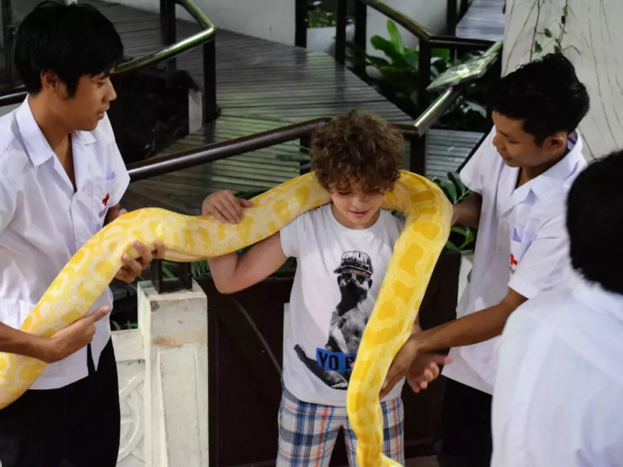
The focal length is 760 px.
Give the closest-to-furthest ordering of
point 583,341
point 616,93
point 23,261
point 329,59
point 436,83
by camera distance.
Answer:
1. point 583,341
2. point 23,261
3. point 616,93
4. point 436,83
5. point 329,59

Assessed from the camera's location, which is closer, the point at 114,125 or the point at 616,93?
the point at 616,93

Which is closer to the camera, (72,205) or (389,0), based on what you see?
(72,205)

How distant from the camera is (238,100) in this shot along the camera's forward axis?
20.4 feet

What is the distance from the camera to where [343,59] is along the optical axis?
23.5 ft

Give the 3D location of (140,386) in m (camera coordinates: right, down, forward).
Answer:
(-0.62, 0.55, 2.78)

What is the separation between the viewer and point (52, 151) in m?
1.87

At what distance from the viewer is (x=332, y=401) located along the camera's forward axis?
6.84 feet

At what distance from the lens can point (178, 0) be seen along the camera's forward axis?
6.36 metres

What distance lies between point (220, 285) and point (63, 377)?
1.57 feet

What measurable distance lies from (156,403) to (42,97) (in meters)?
1.26

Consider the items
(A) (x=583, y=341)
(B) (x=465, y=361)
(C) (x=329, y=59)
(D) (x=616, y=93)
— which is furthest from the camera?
(C) (x=329, y=59)

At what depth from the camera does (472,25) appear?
8158mm

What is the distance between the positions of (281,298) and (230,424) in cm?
54

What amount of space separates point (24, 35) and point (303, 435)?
1263 mm

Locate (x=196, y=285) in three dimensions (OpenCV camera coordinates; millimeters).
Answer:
(-404, 182, 2687)

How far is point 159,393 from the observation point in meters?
2.68

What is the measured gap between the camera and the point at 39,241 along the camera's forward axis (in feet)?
6.18

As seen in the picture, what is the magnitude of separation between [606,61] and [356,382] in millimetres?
1625

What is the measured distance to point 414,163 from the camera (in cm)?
307

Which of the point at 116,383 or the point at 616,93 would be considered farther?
the point at 616,93

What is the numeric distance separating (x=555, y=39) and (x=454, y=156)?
91.7 inches

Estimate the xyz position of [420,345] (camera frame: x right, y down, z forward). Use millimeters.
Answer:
(297, 305, 2072)
